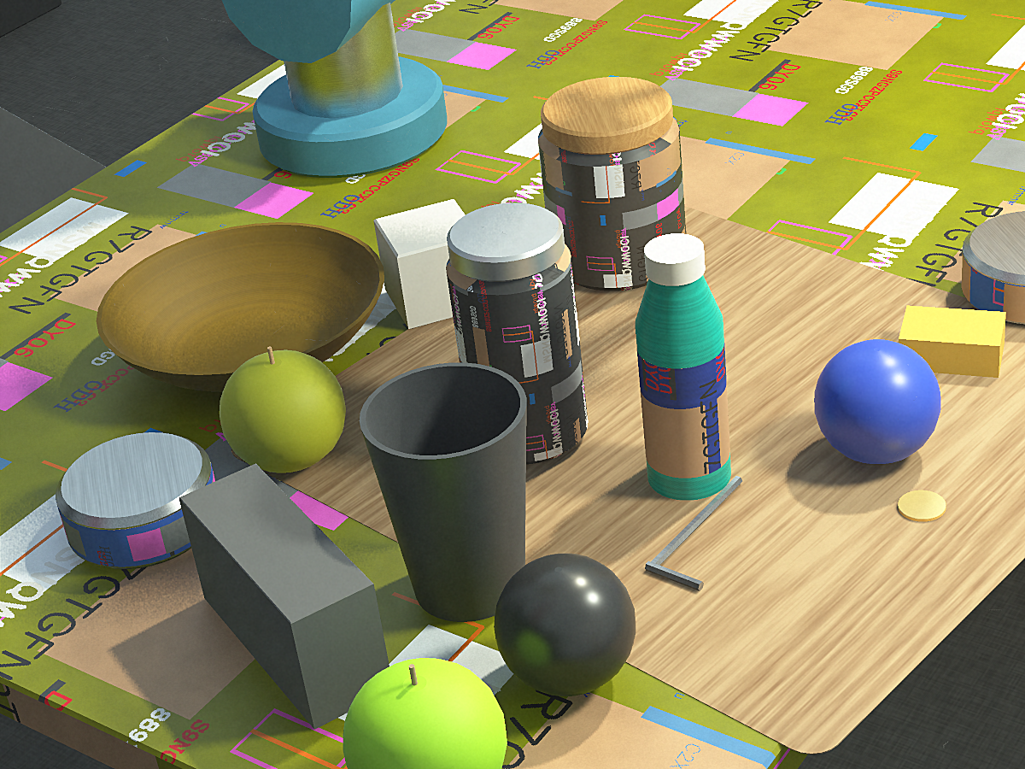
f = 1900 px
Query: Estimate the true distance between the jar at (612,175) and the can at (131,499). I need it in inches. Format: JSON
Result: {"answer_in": 14}
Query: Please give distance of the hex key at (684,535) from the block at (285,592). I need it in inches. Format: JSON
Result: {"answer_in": 9}
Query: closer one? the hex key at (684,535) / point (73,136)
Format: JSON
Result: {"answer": "hex key at (684,535)"}
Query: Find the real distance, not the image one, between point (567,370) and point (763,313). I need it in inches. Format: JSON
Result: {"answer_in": 7}
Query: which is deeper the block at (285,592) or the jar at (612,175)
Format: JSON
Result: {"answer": "jar"}
